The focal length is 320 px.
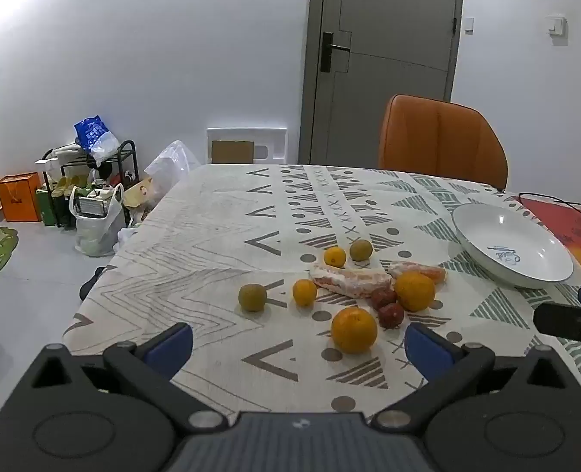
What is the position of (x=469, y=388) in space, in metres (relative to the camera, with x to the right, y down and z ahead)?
(0.047, 0.040, 0.068)

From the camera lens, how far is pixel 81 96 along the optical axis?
5.045 ft

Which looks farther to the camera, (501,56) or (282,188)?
(501,56)

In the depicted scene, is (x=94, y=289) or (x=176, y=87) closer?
(x=94, y=289)

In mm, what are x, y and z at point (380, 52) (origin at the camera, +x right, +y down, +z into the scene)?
(485, -1021, 1516)

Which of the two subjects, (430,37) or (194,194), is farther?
(430,37)

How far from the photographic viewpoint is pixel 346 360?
24.6cm

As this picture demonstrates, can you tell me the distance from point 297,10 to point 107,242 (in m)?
1.59

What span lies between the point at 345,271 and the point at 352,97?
1.58 m

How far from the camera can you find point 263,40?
4.864 feet

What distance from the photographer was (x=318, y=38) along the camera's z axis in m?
1.48

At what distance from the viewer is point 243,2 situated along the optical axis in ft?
4.47

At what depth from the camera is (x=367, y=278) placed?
313 mm

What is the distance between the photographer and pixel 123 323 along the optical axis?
26.0 cm

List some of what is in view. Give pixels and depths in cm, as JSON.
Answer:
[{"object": "orange chair", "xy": [442, 142], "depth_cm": 88.3}, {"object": "patterned tablecloth", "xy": [226, 229], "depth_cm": 40.8}, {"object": "grey door", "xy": [390, 47], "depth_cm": 150.2}, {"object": "rack", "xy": [48, 189], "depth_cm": 161.6}, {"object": "large orange", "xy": [354, 330], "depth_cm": 24.1}, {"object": "red mat", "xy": [571, 220], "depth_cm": 56.0}]

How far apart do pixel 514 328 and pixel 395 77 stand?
1689 mm

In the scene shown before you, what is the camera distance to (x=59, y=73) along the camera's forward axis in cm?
143.3

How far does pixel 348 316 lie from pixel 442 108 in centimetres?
89.5
